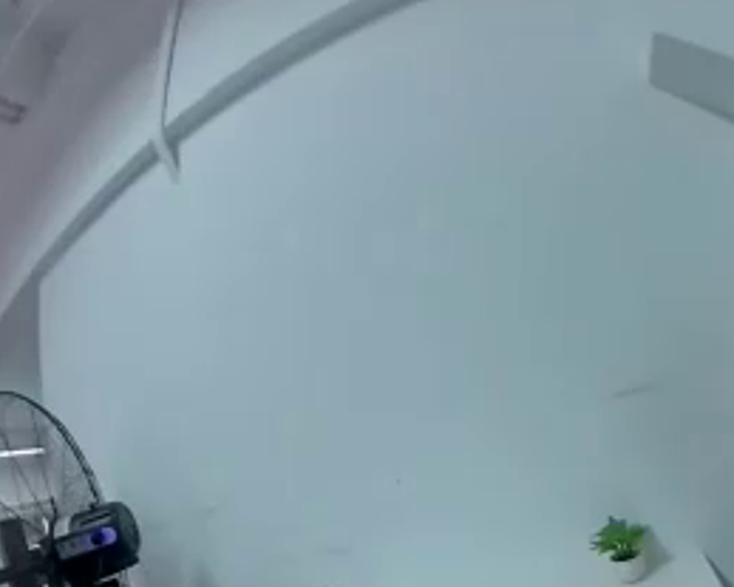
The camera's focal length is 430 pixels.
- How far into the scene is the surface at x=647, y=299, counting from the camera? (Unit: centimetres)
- ~59.8 cm
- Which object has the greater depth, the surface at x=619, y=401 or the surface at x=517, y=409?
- the surface at x=517, y=409
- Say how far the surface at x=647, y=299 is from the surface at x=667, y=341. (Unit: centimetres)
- ~7.9 cm
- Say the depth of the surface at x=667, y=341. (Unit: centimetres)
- ~56.3 cm
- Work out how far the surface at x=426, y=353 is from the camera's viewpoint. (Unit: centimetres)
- ~78.4 cm
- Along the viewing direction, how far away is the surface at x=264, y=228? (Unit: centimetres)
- ~108.1 cm
